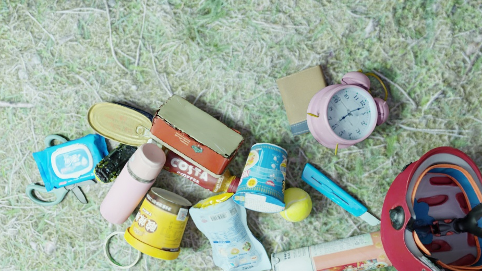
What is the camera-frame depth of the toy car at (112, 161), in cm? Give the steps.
Edge pixels: (126, 144), (100, 181)
Physical span across the line of sight ≈ 9.3 cm
Span in the image = √((126 − 100)² + (181 − 144)²) = 45 px
Focal length ≈ 480 px
Depth = focal length × physical span ÷ span in the image = 480 × 9.3 ÷ 45 = 99.2 cm
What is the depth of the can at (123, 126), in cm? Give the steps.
Edge pixels: (87, 112), (150, 133)
Physical span across the line of sight ≈ 13.5 cm
Span in the image = √((150 − 87)² + (133 − 112)²) = 66 px
Depth = focal length × physical span ÷ span in the image = 480 × 13.5 ÷ 66 = 98.2 cm
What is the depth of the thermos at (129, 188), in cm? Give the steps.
Edge pixels: (158, 145), (107, 221)
Physical span across the line of sight ≈ 18.3 cm
Span in the image = √((158 − 107)² + (221 − 145)²) = 92 px
Depth = focal length × physical span ÷ span in the image = 480 × 18.3 ÷ 92 = 95.5 cm
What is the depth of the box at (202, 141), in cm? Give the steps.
Edge pixels: (156, 111), (233, 158)
Physical span across the line of sight ≈ 17.2 cm
Span in the image = √((233 − 156)² + (158 − 111)²) = 90 px
Depth = focal length × physical span ÷ span in the image = 480 × 17.2 ÷ 90 = 91.7 cm
